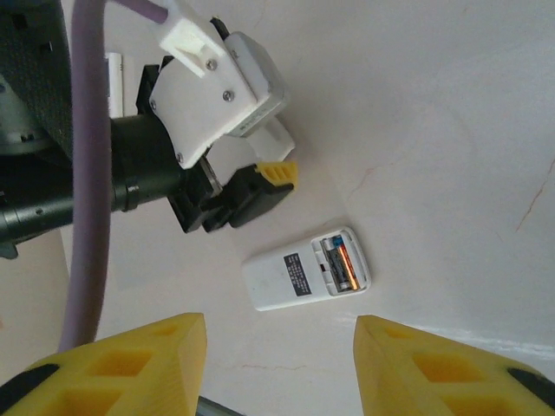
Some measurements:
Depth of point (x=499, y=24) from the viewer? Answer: about 19.6 cm
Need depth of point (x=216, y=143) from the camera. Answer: about 36.5 cm
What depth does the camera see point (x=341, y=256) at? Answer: about 27.2 cm
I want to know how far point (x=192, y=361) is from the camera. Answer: about 8.1 cm
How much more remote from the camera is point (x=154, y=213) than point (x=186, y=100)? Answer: about 27.1 cm
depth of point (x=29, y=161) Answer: about 16.5 cm
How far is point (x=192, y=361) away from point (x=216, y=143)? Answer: about 30.6 cm
